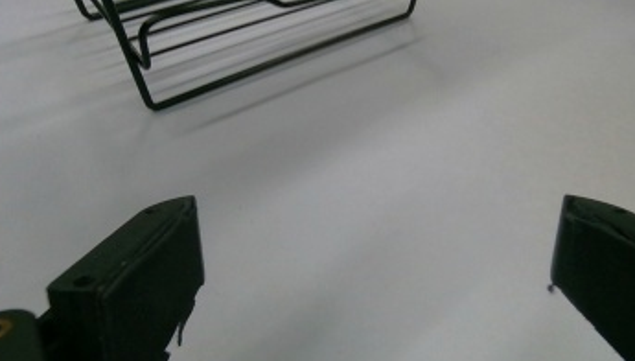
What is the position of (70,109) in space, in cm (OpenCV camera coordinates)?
(-13.2, -3.8, 22.0)

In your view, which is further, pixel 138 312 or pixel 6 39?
pixel 6 39

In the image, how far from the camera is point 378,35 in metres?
0.281

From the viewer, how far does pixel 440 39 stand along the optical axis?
28.3cm

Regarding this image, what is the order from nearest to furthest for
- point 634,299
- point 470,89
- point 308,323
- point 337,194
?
point 634,299 → point 308,323 → point 337,194 → point 470,89

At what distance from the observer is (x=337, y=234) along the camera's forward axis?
7.03 inches

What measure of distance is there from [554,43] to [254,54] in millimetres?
219

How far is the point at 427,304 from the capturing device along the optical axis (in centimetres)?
15.9

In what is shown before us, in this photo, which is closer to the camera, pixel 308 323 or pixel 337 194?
pixel 308 323

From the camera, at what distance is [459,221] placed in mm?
186

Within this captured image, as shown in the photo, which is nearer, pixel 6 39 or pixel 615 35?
pixel 6 39

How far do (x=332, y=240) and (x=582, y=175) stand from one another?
0.142 meters

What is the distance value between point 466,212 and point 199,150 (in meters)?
0.136

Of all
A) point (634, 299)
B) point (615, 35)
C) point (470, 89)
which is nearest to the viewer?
point (634, 299)

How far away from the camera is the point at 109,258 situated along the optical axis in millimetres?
67

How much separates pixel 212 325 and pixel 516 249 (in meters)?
0.135

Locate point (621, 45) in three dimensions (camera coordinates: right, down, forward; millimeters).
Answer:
(231, -103, 294)

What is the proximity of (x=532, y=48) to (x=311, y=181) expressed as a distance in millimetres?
205

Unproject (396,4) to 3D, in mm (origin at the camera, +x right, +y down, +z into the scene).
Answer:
(62, -136, 310)

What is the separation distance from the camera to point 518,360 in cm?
14.7

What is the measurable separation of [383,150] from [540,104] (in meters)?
0.113

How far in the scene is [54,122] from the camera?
213 mm

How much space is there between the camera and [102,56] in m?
0.250
